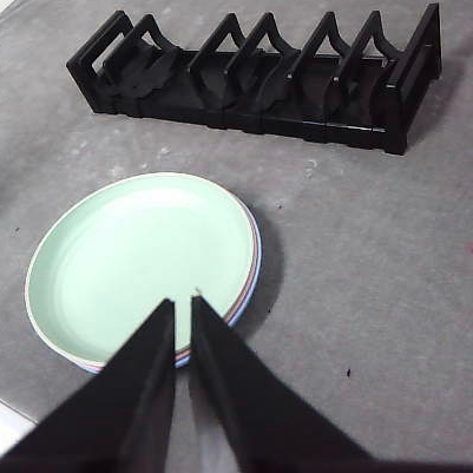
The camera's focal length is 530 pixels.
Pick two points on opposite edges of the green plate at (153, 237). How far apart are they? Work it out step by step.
Actual span ≈ 19.9 cm
Edge pixels: (50, 346), (227, 192)
Span in pixels = √((227 − 50)² + (346 − 192)²) = 235 px
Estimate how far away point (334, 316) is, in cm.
39.9
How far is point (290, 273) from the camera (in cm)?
43.8
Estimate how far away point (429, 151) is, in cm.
47.0
